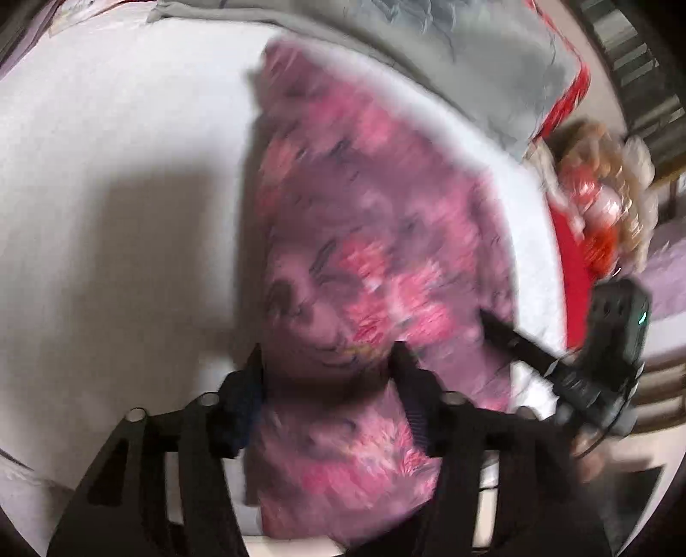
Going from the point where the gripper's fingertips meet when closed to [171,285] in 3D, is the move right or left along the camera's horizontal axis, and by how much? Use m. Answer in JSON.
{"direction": "left", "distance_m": 0.086}

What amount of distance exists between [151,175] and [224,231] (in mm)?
66

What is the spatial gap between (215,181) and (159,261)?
6.0cm

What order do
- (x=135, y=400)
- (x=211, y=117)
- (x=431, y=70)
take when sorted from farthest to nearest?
(x=431, y=70) > (x=211, y=117) > (x=135, y=400)

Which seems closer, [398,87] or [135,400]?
[135,400]

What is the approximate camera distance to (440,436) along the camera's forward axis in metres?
0.069

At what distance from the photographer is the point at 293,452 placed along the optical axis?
0.106m

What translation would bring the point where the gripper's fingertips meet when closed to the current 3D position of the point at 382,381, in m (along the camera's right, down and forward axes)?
(0.024, 0.014, -0.007)

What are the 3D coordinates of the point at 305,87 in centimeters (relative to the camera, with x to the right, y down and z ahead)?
(-2.0, -13.5, 14.5)

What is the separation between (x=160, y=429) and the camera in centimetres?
6.5

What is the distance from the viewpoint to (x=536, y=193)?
1.479 feet

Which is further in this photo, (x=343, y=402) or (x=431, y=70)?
(x=431, y=70)

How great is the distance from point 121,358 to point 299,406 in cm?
9.9

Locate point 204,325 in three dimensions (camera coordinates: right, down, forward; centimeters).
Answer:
(-6.7, 2.2, 12.4)

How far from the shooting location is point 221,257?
13.6cm

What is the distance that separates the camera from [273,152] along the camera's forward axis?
0.445 feet

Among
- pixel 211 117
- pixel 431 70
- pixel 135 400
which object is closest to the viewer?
pixel 135 400

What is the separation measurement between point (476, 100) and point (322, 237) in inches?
14.14

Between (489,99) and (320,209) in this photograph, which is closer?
(320,209)

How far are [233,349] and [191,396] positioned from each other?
0.115 ft

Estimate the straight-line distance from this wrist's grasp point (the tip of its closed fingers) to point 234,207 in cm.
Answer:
10.1

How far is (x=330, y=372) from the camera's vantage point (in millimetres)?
114

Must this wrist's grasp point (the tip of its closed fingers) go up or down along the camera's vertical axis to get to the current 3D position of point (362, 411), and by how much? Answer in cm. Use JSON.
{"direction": "down", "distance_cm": 2.9}

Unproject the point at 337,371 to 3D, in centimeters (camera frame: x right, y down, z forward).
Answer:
(0.1, 4.0, 11.4)

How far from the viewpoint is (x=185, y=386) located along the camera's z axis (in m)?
0.113

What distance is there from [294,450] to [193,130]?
8.20 inches

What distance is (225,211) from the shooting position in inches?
5.62
